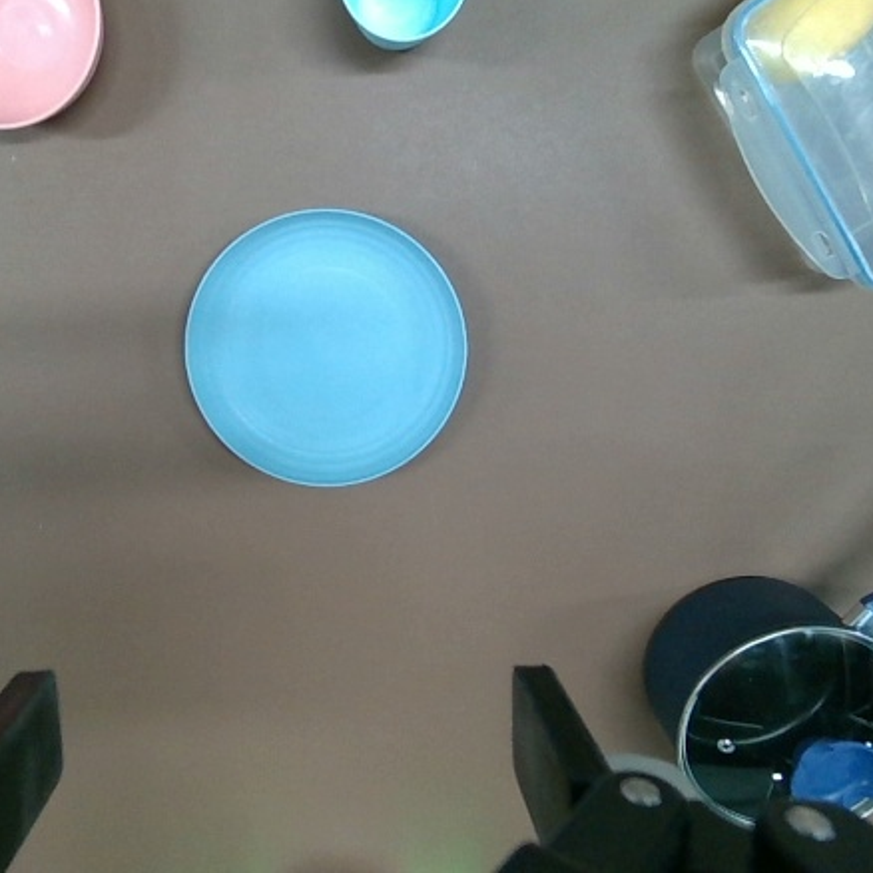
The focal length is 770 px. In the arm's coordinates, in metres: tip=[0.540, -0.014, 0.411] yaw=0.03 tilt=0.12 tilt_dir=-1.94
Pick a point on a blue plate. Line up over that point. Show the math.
Blue plate: at (323, 335)
Going straight down, the gripper lands at: (345, 353)
Error right in the image ~ -0.015 m
Error up in the image ~ 0.012 m
Image right, in the arm's axes = (cos(yaw), sin(yaw)) = (cos(0.03), sin(0.03)) = (1.000, 0.030)
Image up, in the arm's axes = (-sin(yaw), cos(yaw)) = (-0.030, 1.000)
Move = error right * image right + error up * image up = -0.015 * (1.000, 0.030) + 0.012 * (-0.030, 1.000) = (-0.015, 0.012) m
Target = tip + move = (0.540, -0.014) + (-0.015, 0.012) = (0.525, -0.002) m
Distance to move = sqrt((-0.015)**2 + 0.012**2) = 0.019 m
Lined up before the move (within 0.02 m)? 0.019 < 0.02, so yes
